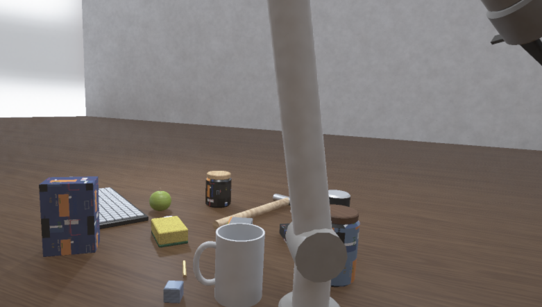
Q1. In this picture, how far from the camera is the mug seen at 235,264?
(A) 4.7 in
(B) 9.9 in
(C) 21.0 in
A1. C

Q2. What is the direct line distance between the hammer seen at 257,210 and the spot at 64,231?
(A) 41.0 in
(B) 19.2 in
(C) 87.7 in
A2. B

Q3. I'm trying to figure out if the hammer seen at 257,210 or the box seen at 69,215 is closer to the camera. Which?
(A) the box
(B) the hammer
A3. A

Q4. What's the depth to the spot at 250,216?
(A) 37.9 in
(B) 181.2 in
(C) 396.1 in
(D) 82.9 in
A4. A

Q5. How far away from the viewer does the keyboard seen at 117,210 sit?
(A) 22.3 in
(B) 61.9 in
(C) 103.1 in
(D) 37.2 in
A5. D

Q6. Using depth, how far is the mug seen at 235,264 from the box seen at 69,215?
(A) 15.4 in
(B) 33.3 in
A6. A

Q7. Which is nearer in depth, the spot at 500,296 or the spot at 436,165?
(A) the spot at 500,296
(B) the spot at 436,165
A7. A

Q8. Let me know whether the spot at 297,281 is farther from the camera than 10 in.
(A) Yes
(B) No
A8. A

